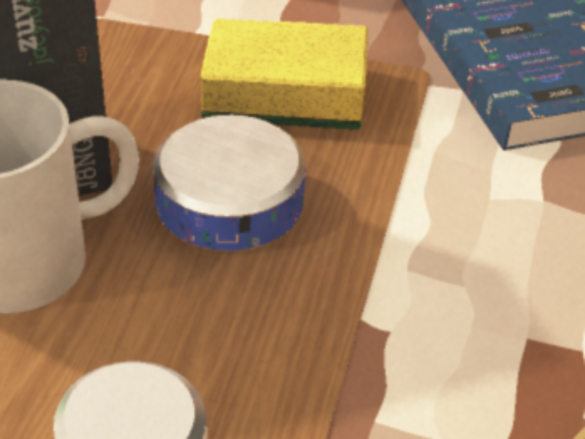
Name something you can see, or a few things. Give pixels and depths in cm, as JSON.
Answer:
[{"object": "sponge", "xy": [285, 72], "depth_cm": 70.2}, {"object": "book", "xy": [543, 46], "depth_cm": 75.4}]

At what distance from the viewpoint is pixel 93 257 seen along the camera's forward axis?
0.631 meters

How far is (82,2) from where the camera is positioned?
581 mm

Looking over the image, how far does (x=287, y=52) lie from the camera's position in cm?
71.7

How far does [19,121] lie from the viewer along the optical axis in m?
0.605

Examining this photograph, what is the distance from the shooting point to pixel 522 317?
61.4cm

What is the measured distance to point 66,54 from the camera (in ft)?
1.962
